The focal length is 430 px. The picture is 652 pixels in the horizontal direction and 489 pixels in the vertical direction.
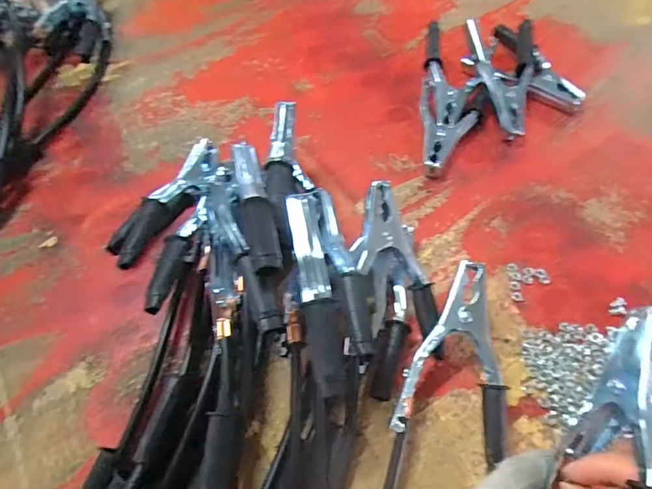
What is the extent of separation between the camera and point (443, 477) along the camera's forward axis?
12.20 inches

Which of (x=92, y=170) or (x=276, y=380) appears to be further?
(x=92, y=170)

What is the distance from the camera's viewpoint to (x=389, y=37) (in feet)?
1.908

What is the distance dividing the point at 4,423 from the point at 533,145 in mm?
556

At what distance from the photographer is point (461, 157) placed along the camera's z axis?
1.497 ft

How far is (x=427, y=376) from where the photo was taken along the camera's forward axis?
34.7 centimetres

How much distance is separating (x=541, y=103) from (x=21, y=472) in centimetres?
60.0

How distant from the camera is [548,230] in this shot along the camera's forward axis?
40.8 centimetres

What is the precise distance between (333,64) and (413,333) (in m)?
0.369

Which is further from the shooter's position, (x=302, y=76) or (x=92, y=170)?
(x=302, y=76)

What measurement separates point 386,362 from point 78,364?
0.262m

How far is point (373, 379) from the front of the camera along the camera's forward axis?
332 mm

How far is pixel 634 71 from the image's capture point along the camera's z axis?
51.8cm

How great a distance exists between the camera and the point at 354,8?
61.7 cm

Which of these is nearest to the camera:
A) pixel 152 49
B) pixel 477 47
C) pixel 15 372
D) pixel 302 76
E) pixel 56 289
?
pixel 15 372

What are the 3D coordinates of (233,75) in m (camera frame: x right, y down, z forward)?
(-0.119, -0.218, 0.559)

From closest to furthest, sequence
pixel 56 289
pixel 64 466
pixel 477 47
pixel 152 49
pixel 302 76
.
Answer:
pixel 64 466 → pixel 56 289 → pixel 477 47 → pixel 302 76 → pixel 152 49

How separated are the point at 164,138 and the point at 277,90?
148mm

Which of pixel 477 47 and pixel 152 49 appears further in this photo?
pixel 152 49

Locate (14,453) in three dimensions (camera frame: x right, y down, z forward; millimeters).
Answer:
(-245, 165, 341)

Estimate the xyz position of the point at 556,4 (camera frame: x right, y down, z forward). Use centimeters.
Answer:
(32.8, -34.2, 61.7)

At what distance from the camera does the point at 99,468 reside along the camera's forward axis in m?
0.312

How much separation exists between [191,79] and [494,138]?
38.1 cm
